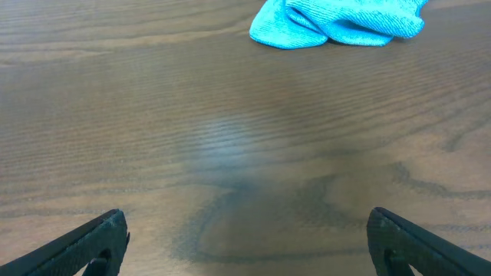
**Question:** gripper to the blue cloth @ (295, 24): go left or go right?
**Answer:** Right

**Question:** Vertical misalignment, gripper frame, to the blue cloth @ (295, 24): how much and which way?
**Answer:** 0.071m up

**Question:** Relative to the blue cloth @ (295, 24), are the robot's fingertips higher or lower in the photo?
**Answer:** Lower

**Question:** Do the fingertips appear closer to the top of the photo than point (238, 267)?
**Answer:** Yes

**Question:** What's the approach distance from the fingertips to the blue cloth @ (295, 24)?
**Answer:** Approximately 0.213m

